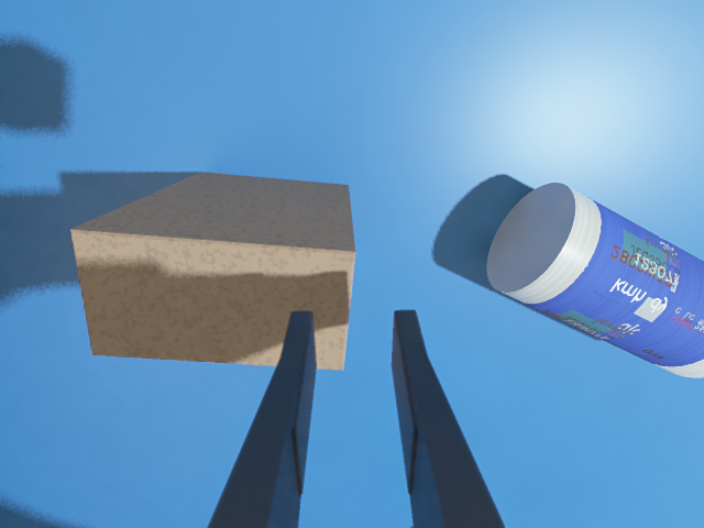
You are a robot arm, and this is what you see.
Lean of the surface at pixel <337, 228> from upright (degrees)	0°
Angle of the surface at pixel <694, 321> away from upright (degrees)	85°
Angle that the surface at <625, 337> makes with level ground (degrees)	41°
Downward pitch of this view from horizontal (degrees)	69°
